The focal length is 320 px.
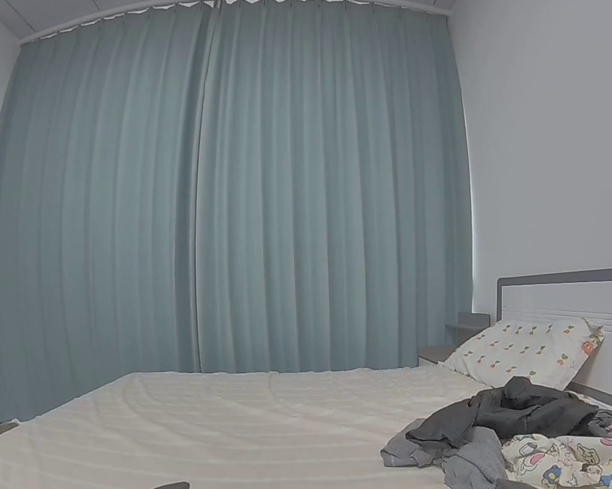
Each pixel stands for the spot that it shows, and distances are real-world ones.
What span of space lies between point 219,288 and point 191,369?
0.496 meters

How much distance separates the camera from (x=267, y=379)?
4.435 ft

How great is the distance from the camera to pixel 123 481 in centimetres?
50.5

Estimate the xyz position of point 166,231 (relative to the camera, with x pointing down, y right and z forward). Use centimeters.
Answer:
(-9.8, -80.4, 184.6)

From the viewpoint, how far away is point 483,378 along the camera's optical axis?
1.060 m

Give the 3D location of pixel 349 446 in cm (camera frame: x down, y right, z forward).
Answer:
(47.3, 9.7, 65.7)

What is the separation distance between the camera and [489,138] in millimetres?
1741

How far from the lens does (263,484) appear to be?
0.507 meters

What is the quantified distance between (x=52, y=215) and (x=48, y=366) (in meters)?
0.956

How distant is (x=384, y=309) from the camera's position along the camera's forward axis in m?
1.850

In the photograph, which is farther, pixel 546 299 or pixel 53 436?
pixel 546 299

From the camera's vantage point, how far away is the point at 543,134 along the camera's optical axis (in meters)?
1.246

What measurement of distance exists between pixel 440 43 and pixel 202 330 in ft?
8.380

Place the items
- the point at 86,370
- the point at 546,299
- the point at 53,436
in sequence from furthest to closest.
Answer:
1. the point at 86,370
2. the point at 546,299
3. the point at 53,436

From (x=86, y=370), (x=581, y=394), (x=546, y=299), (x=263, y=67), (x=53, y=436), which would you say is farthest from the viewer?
(x=263, y=67)

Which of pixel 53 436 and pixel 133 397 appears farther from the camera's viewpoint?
pixel 133 397

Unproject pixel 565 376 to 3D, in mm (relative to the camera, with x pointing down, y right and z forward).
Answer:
(386, 847, 789)

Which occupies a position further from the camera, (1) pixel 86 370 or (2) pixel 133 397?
(1) pixel 86 370

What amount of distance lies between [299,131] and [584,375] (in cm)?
192.1

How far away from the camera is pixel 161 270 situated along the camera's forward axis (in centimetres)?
180.7

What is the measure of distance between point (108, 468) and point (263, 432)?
1.323 feet

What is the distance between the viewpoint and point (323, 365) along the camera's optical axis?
1.767 m

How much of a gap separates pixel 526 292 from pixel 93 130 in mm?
2673
